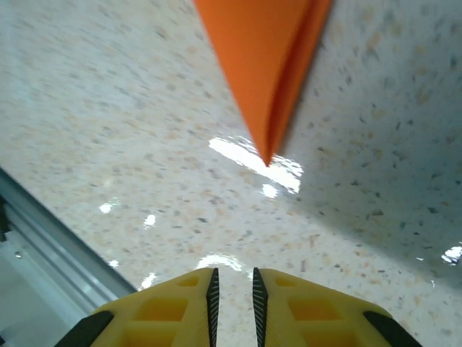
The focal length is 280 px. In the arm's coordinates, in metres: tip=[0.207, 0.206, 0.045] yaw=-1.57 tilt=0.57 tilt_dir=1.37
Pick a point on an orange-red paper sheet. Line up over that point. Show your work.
Orange-red paper sheet: at (263, 40)
Where the gripper would land: (280, 232)
Error right in the image ≈ -0.007 m
Error up in the image ≈ 0.075 m
Image right, in the arm's axes = (cos(yaw), sin(yaw)) = (cos(-1.57), sin(-1.57)) = (0.001, -1.000)
Image up, in the arm's axes = (-sin(yaw), cos(yaw)) = (1.000, 0.001)
Move = error right × image right + error up × image up = -0.007 × (0.001, -1.000) + 0.075 × (1.000, 0.001) = (0.075, 0.007) m
Goal = tip + move = (0.207, 0.206) + (0.075, 0.007) = (0.282, 0.213) m
Length of the move = √(0.075² + 0.007²) = 0.075 m
Already lined up (within 0.02 m)? 0.075 ≥ 0.02, so no
